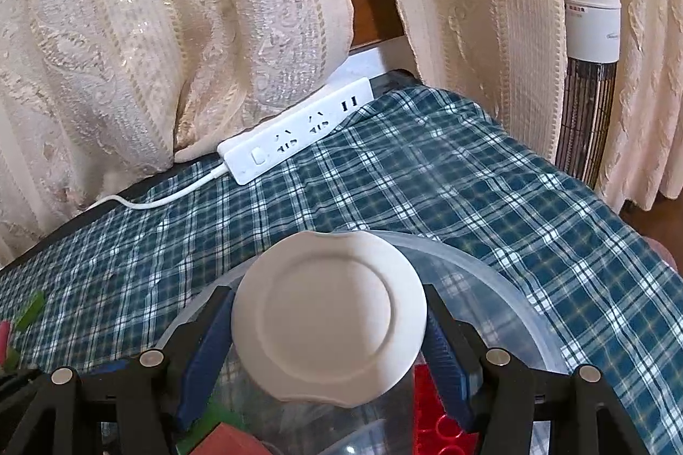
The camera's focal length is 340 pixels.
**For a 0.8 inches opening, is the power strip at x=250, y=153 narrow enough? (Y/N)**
N.

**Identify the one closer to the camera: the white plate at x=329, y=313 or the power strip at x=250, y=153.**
white plate

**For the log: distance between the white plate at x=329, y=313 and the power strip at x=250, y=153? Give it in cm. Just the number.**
26.0

